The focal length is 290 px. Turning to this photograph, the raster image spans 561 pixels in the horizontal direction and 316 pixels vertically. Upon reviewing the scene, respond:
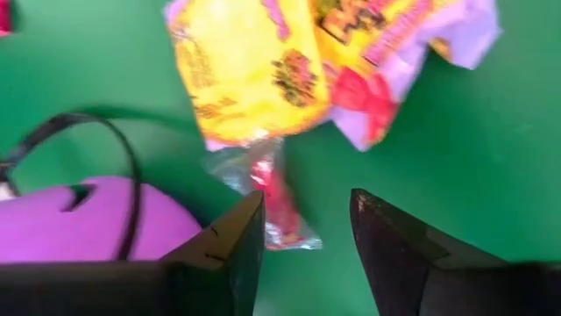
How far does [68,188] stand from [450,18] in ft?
0.611

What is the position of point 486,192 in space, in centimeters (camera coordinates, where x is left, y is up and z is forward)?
(-8.4, -1.4, 11.4)

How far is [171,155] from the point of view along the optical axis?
0.177 metres

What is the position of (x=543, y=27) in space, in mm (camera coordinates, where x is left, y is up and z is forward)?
(-87, 43, 93)

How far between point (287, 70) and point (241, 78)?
0.024 metres

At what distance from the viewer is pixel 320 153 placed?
137mm

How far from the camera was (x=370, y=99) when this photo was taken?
0.105 meters

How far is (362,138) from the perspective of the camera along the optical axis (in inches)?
4.44

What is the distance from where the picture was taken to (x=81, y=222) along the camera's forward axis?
0.121m

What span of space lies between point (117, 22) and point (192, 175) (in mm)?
99

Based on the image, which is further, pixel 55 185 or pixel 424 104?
pixel 55 185

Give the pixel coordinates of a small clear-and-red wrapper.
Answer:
(266,190)

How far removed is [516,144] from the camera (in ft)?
0.344

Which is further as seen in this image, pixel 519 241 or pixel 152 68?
pixel 152 68

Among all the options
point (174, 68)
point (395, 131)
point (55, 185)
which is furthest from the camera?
point (55, 185)

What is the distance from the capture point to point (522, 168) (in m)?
0.106

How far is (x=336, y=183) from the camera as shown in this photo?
13.8 centimetres
